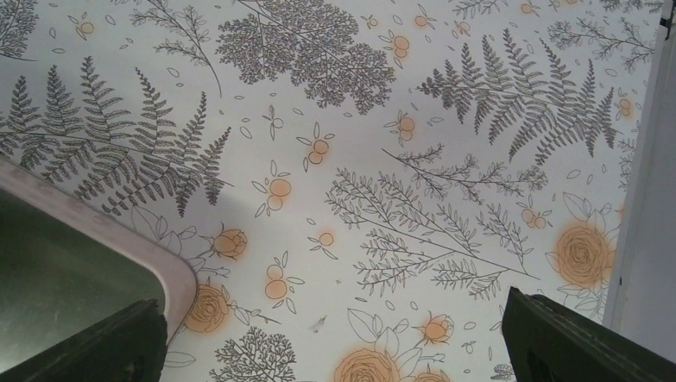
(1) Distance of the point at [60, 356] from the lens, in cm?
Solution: 6.5
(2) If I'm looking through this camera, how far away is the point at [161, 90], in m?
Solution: 0.228
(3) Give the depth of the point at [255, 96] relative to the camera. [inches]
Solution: 9.3
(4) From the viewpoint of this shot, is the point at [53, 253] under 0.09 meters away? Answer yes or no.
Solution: No
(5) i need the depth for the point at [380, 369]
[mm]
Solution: 224
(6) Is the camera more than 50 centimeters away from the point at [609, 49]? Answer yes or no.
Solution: No
